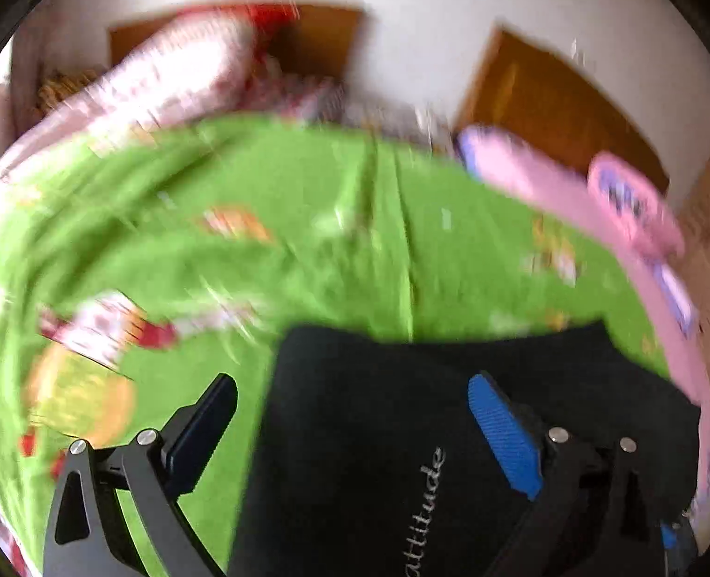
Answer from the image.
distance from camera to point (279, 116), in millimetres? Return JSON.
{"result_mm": 779}

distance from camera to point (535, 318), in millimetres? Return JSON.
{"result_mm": 223}

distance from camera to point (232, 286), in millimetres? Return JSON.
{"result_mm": 167}

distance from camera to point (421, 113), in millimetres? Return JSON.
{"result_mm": 1113}

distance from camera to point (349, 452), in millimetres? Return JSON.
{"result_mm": 88}

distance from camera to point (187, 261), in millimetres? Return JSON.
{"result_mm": 169}

